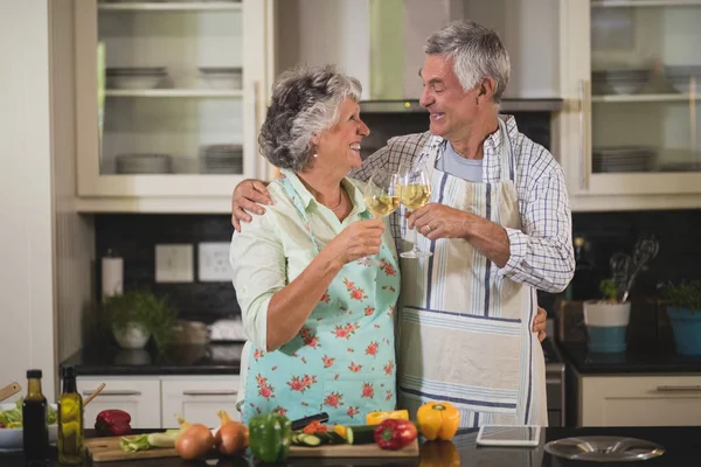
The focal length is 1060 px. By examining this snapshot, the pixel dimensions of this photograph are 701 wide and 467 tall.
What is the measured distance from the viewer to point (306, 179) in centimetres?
255

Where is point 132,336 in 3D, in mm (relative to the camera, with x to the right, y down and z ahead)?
(-828, 393, 4027)

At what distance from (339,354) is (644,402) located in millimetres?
1696

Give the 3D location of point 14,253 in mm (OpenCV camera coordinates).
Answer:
(-1148, 70, 3619)

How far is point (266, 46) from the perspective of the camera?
3910 millimetres

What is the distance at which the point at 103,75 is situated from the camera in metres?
3.97

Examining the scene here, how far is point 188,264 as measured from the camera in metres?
4.36

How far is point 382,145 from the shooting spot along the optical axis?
4.19 meters

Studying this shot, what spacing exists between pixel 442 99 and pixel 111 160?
1763 mm

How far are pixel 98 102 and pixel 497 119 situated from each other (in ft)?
6.00

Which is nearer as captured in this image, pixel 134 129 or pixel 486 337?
pixel 486 337

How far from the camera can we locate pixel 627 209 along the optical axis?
3986 millimetres

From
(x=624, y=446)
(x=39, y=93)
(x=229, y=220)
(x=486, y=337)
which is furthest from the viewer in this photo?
(x=229, y=220)

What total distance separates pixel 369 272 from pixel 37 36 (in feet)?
5.74

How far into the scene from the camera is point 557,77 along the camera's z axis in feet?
13.5

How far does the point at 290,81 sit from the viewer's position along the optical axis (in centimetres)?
248

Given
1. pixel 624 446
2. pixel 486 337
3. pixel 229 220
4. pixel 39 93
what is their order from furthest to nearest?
pixel 229 220 > pixel 39 93 > pixel 486 337 > pixel 624 446

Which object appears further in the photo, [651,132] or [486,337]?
[651,132]

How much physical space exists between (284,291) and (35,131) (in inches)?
67.4

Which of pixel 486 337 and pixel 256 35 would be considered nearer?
pixel 486 337

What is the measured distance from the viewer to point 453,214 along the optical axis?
2.40 meters

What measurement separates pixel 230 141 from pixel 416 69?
0.75 meters

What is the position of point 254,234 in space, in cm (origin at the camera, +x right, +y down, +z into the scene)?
(-22, 0, 240)
